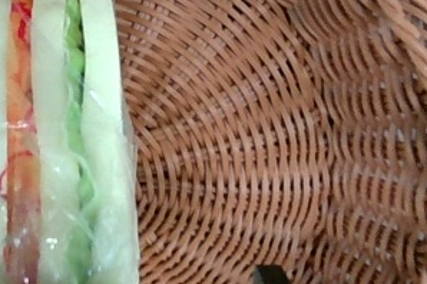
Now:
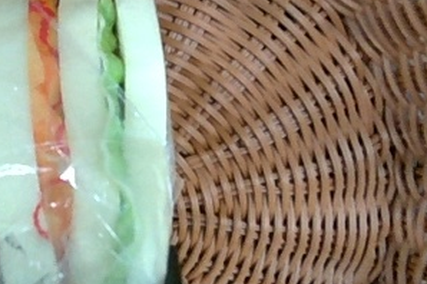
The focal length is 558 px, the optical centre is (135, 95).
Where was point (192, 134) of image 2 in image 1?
[155, 110]
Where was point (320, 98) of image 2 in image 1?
[265, 78]
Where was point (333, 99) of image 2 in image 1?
[276, 79]
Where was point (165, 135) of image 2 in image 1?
[120, 114]
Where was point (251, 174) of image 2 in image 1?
[206, 143]
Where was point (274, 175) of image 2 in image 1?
[226, 144]
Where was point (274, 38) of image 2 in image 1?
[224, 27]
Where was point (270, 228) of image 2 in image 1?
[224, 190]
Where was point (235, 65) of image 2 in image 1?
[191, 51]
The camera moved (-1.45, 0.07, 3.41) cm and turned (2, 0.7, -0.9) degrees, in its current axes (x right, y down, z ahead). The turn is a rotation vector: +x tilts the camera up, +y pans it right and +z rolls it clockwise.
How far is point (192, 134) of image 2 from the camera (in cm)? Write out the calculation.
Match in image 1: (155, 110)
Lens distortion: small
Without the rotation = (155, 110) rotated by (-2, -0.7, 0.9) degrees = (148, 130)
Parallax in x = 148 - 192 = -44 px
Pixels from centre = 148 - 135 = 13 px
Depth = (focal length * move right - pixels from centre * move ahead) / parallax = (558 * (-1.45) - 13 * 3.41) / (-44) = (-809.1 - 44.33) / (-44) = -853.43 / (-44) = 19.4 cm
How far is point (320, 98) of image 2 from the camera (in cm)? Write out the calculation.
Match in image 1: (265, 78)
Lens distortion: small
Without the rotation = (265, 78) rotated by (-2, -0.7, 0.9) degrees = (258, 99)
Parallax in x = 258 - 320 = -62 px
Pixels from centre = 258 - 135 = 123 px
Depth = (focal length * move right - pixels from centre * move ahead) / parallax = (558 * (-1.45) - 123 * 3.41) / (-62) = (-809.1 - 419.43) / (-62) = -1228.53 / (-62) = 19.8 cm
